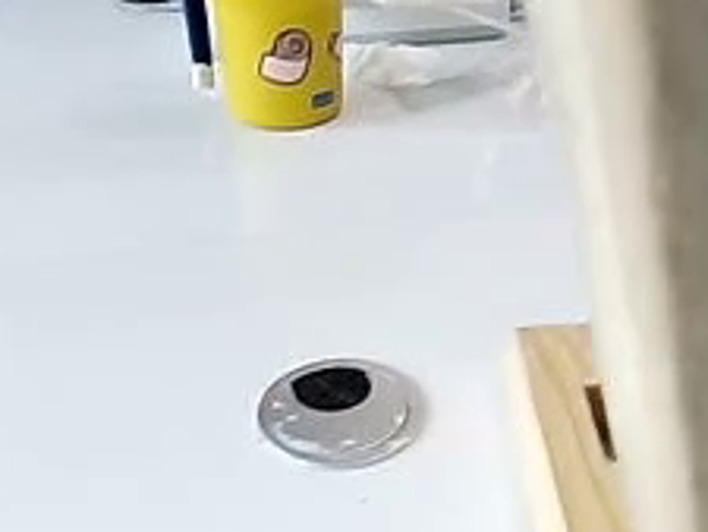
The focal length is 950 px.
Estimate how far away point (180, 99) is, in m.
0.56
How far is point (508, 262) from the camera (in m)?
0.40
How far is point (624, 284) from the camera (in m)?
0.06
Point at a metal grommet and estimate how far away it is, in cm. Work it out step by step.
Position in the image: (344, 413)
Endpoints: (259, 413), (416, 413)
Size in pixels = 416 - 259 = 157 px
Real size ≈ 5.2 cm
Distance = focal length * real size / size in pixels = 950 * 5.2 / 157 = 31.5 cm
